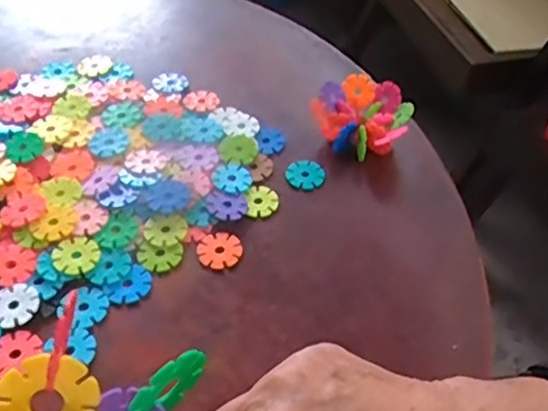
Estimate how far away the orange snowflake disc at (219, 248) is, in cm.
46.7
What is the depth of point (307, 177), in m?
0.53
